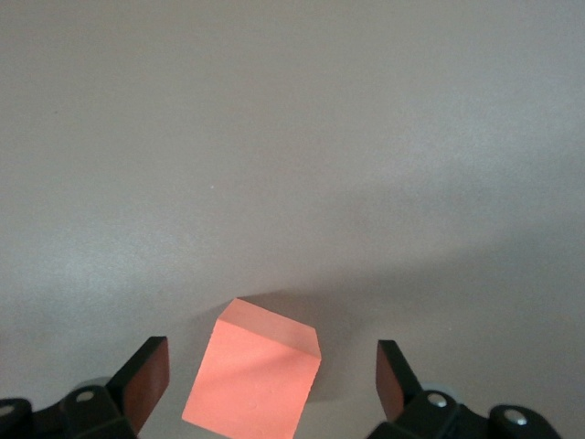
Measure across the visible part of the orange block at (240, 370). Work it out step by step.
Real size ≈ 6.2 cm
Endpoints: (203, 357), (308, 395)
Size in the image = √((308 − 203)² + (395 − 357)²) = 112 px
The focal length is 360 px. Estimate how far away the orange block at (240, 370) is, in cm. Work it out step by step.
Distance = focal length × real size / size in the image = 360 × 6.2 / 112 = 19.9 cm
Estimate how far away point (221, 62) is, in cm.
25.8
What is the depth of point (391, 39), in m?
0.257
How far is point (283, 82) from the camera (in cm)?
25.8
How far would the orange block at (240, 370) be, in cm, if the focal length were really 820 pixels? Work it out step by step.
Distance = focal length × real size / size in the image = 820 × 6.2 / 112 = 45.4 cm
